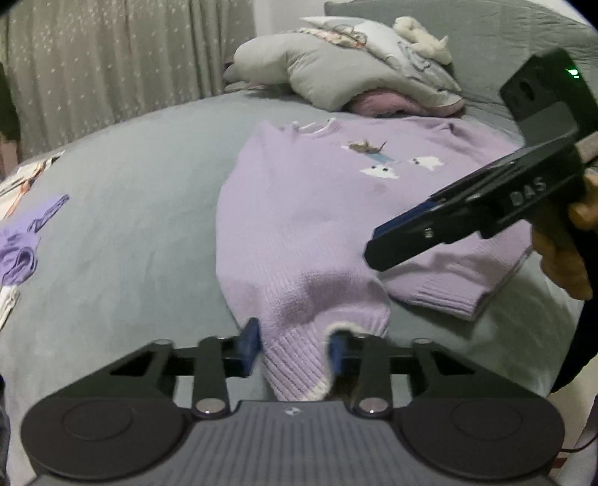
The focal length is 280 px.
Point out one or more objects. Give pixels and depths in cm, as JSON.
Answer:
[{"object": "pillows", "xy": [336, 75], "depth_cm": 72.6}, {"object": "grey bedspread", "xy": [123, 209], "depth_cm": 36.2}, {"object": "lilac knitted sweater", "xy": [307, 209], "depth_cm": 24.6}]

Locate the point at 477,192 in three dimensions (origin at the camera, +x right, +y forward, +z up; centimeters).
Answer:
(8.9, 11.0, 3.2)

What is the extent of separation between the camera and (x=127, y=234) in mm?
307

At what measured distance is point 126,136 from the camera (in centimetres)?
82.8

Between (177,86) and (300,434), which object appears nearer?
(300,434)

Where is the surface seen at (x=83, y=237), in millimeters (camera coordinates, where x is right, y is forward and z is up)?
(-297, 313, 30)

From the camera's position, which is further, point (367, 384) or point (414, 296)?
point (414, 296)

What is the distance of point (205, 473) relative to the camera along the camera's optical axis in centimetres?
3.7

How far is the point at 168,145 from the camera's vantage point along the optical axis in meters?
0.609

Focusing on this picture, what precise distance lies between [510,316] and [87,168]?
0.917 m

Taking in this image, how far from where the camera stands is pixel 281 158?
320mm

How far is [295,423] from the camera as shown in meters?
0.053

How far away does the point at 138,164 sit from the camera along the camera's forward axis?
0.523 m

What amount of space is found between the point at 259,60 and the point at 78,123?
6.149 feet

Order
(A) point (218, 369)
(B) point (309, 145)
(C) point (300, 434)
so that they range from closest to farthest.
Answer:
1. (C) point (300, 434)
2. (A) point (218, 369)
3. (B) point (309, 145)

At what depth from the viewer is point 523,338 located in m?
0.165

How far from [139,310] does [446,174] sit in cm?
44.0

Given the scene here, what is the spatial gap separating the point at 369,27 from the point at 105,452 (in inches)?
47.78
